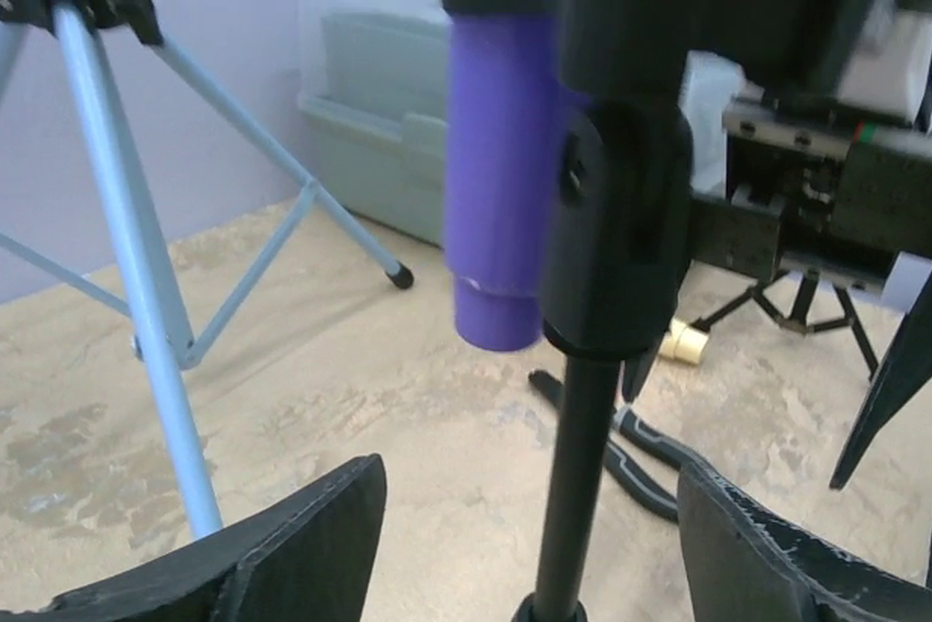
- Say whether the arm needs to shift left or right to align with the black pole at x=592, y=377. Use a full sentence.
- With respect to the fingers, the black pole at x=592, y=377 is located on the right.
